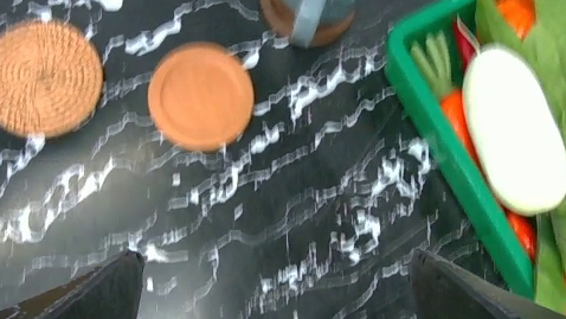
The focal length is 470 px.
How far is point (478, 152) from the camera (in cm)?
36.3
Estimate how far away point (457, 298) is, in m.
0.110
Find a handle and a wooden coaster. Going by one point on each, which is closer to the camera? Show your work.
Handle: pixel (308, 14), depth ≈ 30.8 cm
Wooden coaster: pixel (39, 72), depth ≈ 38.4 cm
Compare the depths: 30.8 < 38.4
Closer: handle
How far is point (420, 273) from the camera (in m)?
0.139
